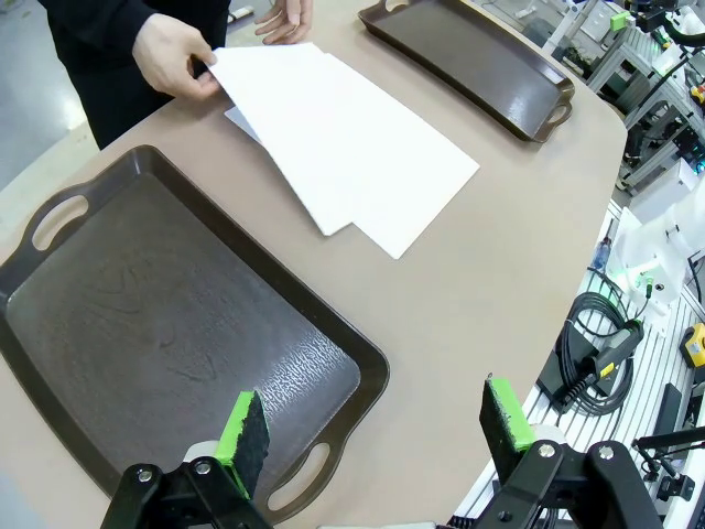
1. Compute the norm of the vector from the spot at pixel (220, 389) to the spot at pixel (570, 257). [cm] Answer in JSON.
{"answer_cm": 49.9}
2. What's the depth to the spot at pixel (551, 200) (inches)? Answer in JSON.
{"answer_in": 22.1}
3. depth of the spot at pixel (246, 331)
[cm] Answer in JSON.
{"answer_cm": 38.7}
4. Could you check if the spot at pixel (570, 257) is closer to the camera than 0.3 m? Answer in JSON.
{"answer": false}
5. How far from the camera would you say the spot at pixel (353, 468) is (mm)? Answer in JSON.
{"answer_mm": 363}
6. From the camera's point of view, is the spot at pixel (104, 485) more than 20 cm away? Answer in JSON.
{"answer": true}
